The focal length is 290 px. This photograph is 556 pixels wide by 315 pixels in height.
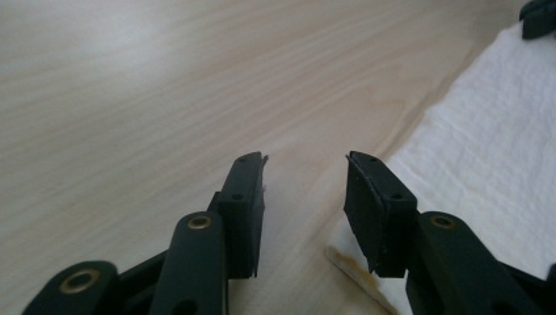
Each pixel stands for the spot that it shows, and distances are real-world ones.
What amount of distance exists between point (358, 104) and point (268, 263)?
0.112 m

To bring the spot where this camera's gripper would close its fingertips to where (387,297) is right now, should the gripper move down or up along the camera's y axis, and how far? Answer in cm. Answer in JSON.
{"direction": "down", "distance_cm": 4.8}

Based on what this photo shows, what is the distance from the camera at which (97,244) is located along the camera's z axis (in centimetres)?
10.7

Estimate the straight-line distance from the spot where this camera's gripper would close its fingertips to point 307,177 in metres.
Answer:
0.029

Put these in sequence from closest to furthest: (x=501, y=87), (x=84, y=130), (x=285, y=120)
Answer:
(x=84, y=130) < (x=285, y=120) < (x=501, y=87)

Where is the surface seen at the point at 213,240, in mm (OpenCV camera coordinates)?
(-15, 18, 63)

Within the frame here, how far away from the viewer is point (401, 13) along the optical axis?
0.253 metres

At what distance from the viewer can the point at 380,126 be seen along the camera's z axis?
0.563 feet

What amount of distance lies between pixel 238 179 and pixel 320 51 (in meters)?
0.146

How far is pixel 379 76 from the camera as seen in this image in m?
0.197

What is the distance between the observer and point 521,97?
0.684ft

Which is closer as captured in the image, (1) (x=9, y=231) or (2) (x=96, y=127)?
(1) (x=9, y=231)

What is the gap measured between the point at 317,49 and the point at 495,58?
15.3cm

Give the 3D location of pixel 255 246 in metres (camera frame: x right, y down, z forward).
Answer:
(-0.007, 0.025, 0.081)

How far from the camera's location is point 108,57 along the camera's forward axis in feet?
0.513

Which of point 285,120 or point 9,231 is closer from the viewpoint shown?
point 9,231

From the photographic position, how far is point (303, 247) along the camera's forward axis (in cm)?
12.3

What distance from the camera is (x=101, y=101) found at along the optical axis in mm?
140

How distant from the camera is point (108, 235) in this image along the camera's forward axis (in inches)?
4.32

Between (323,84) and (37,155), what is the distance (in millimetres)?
152

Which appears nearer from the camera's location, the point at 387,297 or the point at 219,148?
the point at 387,297

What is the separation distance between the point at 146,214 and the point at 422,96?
185mm

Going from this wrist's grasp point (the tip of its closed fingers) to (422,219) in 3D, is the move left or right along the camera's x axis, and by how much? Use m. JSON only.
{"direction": "right", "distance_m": 0.025}

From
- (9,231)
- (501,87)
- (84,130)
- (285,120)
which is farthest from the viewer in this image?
(501,87)

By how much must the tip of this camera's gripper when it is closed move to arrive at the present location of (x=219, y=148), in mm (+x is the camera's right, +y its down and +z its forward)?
(-38, -12, 27)

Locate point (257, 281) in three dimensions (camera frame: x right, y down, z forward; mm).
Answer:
(-8, 49, 112)

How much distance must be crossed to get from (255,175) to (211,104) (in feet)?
0.267
